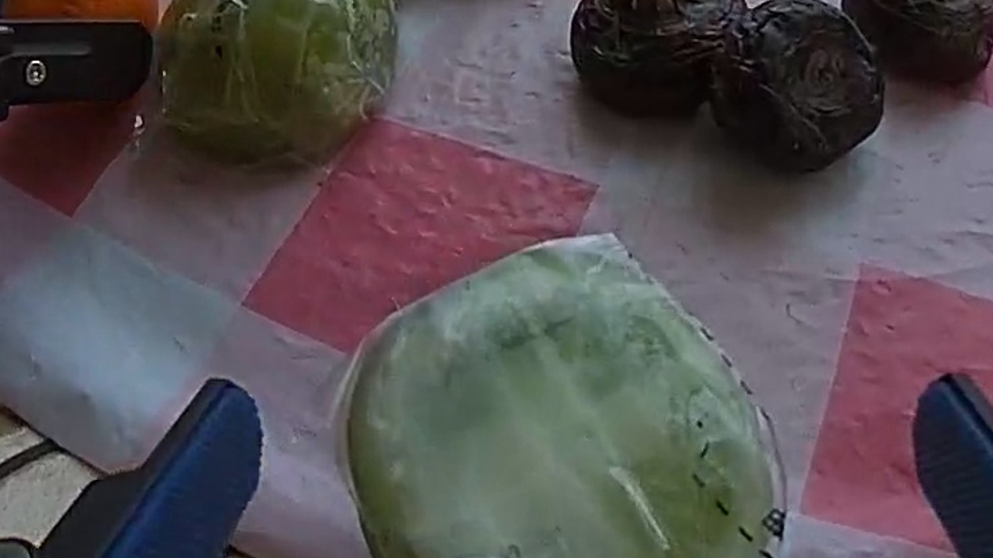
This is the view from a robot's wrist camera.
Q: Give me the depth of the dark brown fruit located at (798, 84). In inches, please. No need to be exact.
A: 6 inches
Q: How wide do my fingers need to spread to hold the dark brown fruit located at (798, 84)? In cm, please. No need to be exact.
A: 4 centimeters
